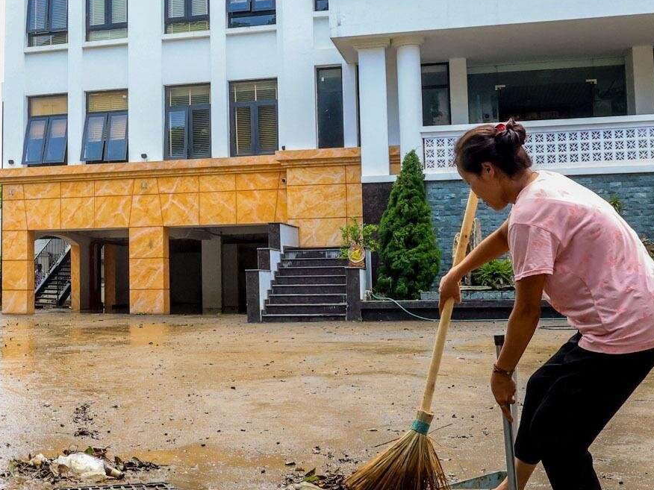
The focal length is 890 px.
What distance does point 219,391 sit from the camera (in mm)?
7689

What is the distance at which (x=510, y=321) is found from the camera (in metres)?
3.37

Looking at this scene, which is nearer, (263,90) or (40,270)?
(263,90)

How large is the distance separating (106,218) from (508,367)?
19430 millimetres

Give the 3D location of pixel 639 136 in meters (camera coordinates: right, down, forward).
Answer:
(5.87, -2.12, 18.30)

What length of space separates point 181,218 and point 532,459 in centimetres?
1872

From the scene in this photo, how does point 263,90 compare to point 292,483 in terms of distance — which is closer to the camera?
point 292,483

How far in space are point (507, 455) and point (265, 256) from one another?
1434 centimetres

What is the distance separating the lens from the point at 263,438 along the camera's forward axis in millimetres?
5800

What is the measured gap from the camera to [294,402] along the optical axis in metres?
7.13

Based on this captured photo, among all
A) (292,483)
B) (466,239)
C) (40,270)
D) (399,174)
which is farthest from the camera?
(40,270)

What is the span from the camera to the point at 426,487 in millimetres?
3771

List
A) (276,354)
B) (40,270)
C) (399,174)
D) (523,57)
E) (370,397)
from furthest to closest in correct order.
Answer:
(40,270) > (523,57) > (399,174) > (276,354) > (370,397)

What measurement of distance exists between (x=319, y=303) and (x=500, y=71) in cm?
810

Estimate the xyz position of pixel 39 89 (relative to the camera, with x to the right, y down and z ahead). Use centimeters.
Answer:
(-761, -413, 2272)

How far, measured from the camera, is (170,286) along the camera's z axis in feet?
81.1

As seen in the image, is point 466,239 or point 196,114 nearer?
point 466,239

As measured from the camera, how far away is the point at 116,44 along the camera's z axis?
73.9ft

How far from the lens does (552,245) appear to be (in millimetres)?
3329

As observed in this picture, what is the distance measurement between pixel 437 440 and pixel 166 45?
18.4 m

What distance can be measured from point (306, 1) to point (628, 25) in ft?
23.3

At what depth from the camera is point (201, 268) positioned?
92.0 ft

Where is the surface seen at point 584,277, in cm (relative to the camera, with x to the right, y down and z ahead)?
(90, 11, 342)
